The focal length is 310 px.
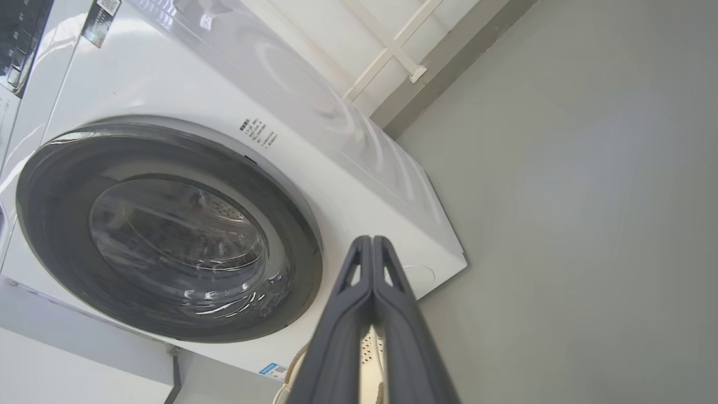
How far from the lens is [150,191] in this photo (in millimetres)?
509

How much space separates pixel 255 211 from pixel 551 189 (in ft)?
1.710

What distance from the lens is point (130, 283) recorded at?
56.8 centimetres

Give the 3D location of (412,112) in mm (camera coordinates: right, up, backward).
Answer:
(205, 338, -1174)

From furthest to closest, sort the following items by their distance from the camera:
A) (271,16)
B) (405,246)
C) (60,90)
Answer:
(271,16) > (405,246) > (60,90)

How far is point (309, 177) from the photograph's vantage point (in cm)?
46.5

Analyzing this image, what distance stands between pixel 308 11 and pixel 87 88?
88.8 centimetres

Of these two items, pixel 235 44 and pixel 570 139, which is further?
pixel 570 139

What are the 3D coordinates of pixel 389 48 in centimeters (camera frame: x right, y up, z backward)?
(11.4, 56.1, -112.2)

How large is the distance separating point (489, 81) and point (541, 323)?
0.756 metres

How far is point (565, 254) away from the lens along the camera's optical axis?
484mm

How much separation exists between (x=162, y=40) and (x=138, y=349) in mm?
1838

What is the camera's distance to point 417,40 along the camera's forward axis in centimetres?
122.1

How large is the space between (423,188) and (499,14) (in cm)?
74.0

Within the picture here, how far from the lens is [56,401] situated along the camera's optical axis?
4.439 feet

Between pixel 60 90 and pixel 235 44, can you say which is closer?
pixel 60 90

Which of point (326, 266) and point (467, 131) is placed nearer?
point (326, 266)

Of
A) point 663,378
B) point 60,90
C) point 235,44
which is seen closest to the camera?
point 663,378

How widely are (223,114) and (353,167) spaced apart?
19.9 centimetres

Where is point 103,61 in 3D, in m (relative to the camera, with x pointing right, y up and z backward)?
(-0.304, 0.166, -0.357)

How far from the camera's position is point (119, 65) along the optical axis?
0.361 meters

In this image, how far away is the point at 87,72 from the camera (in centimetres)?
36.2

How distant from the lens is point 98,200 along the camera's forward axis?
0.479m
